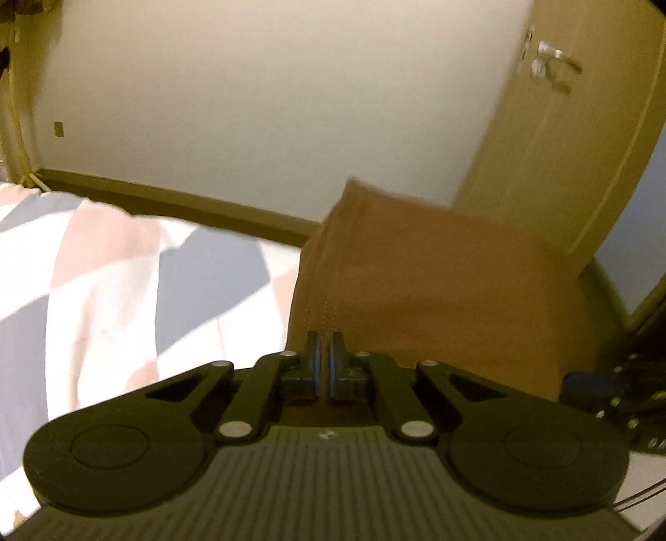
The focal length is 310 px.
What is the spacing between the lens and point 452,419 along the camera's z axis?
0.067 metres

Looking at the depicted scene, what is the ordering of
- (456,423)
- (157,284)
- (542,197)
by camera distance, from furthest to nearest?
(542,197) > (157,284) > (456,423)

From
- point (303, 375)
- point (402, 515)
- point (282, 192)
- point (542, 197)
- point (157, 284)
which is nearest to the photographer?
point (402, 515)

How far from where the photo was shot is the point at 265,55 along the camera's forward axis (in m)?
0.924

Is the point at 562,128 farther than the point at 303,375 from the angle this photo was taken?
Yes

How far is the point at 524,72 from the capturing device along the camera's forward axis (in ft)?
2.136

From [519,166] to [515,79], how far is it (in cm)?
30.1

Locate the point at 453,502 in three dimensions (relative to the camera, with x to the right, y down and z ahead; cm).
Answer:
(2.1, 4.0, 3.9)

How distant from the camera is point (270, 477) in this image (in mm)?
47

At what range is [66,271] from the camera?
0.742 feet

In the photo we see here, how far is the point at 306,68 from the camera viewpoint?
95.2 centimetres

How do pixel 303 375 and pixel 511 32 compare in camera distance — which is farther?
pixel 511 32

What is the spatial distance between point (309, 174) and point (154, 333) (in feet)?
3.596

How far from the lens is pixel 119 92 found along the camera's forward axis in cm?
99.7

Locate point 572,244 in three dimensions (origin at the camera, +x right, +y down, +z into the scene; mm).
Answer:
(1040, -100, 1037)

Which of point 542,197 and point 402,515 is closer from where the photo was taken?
point 402,515

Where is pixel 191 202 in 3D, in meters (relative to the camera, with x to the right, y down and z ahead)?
(-0.655, -0.309, 1.354)

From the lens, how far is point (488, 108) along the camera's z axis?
0.953 m

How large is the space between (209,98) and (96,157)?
766mm

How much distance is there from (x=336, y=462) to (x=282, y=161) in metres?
1.269

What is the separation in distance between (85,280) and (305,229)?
1.196 m

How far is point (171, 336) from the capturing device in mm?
245

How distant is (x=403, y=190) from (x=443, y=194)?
0.176m
